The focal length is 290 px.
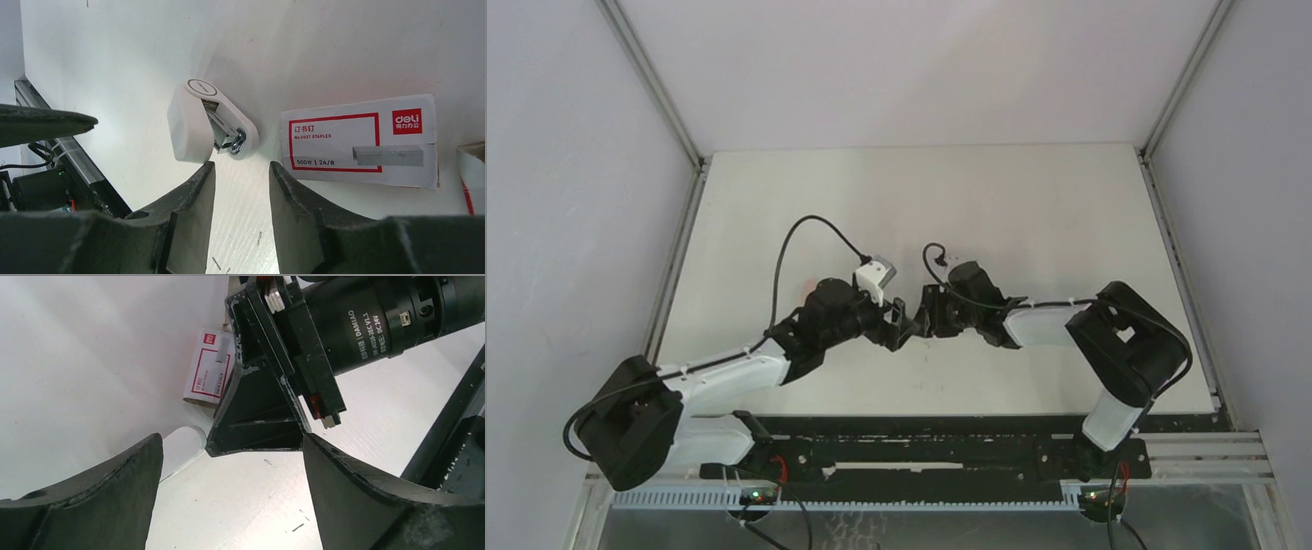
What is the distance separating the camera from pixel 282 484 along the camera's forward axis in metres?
0.256

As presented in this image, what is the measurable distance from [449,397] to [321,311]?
11.24 inches

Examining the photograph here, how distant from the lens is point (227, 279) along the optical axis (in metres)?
0.290

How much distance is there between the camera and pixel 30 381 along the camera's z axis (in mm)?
218

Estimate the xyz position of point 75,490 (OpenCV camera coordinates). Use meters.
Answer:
(-0.046, 0.021, 0.077)

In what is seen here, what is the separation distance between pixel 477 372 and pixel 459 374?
0.039 meters

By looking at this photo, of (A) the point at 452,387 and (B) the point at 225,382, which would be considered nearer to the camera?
(B) the point at 225,382

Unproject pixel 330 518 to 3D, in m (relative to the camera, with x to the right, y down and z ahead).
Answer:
(0.033, 0.040, 0.110)

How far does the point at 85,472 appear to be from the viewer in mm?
94

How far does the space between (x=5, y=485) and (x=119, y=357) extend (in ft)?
0.410

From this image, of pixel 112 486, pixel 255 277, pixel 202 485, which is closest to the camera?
pixel 112 486

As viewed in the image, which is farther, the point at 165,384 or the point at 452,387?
the point at 452,387

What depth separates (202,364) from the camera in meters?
0.245

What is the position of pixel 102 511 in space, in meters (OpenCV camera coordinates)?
(-0.040, 0.029, 0.082)

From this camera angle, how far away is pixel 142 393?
0.240m

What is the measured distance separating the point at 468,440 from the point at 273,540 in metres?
0.255

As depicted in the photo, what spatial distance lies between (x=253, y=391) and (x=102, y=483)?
0.336 feet

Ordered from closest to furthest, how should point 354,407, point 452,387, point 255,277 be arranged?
point 255,277
point 354,407
point 452,387

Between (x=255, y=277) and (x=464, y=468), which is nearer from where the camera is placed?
(x=255, y=277)

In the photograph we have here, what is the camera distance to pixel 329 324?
0.147 metres

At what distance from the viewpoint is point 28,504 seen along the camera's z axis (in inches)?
2.24

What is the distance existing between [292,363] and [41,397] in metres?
0.195

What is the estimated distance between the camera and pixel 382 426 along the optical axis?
30.2 centimetres
